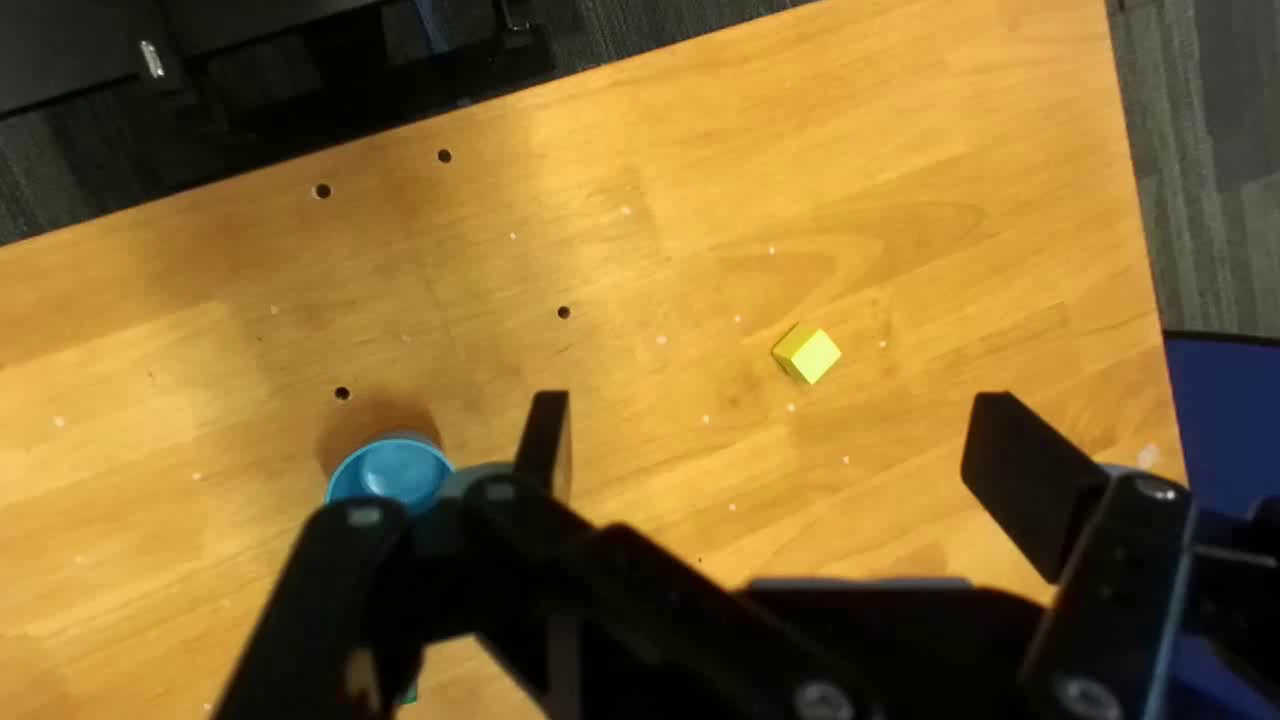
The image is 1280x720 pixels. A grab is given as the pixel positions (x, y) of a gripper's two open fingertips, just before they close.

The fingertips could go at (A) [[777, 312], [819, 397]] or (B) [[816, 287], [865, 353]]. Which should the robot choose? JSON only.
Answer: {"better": "A", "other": "misses"}

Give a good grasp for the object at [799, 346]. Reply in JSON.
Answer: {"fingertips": [[775, 378], [828, 328]]}

